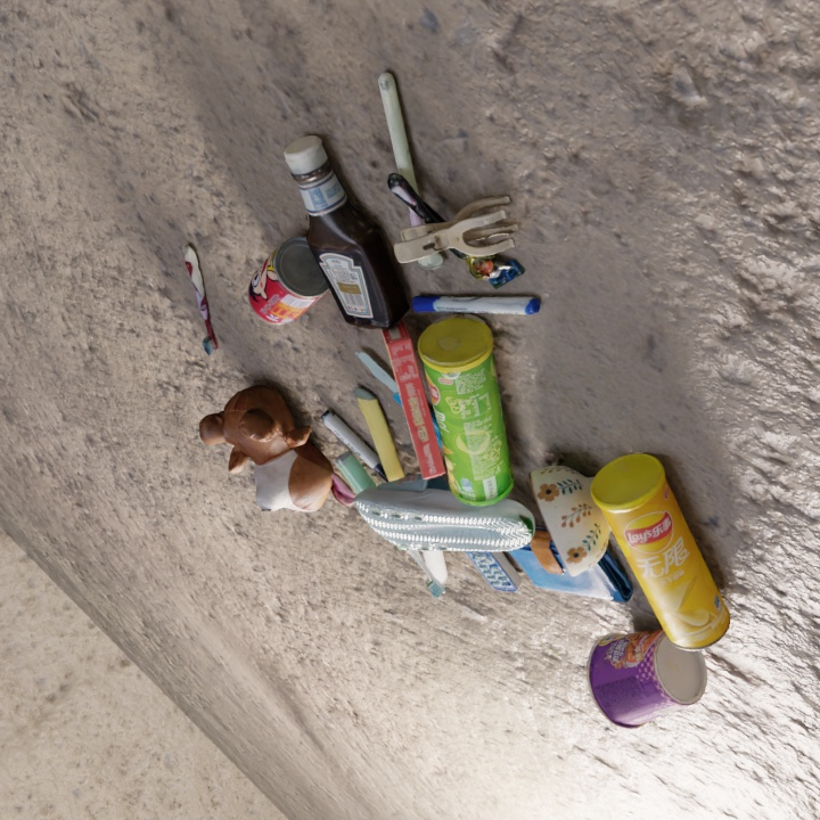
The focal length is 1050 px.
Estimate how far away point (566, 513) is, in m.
1.02
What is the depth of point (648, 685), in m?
1.12
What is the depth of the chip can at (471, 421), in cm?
105.1
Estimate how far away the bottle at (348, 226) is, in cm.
99.0
